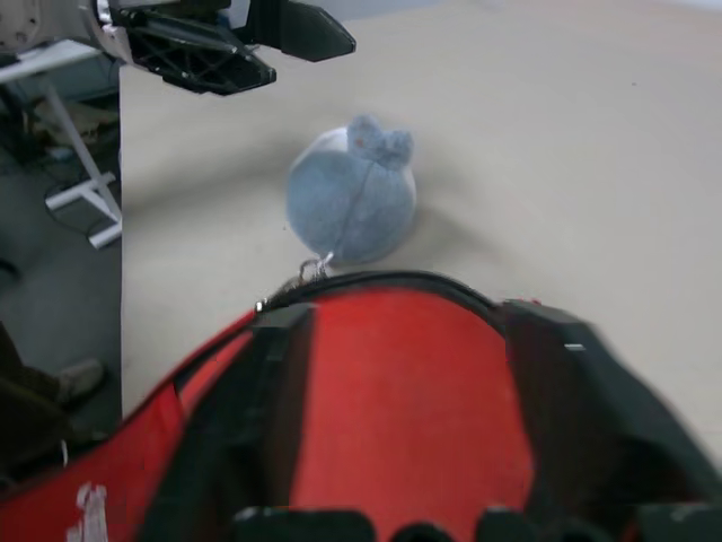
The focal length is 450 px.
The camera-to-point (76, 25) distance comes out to 25.4 cm.
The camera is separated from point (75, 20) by 25.2 cm.
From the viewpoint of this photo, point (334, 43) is 27.1 cm away.
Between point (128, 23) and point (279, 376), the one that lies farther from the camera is point (128, 23).
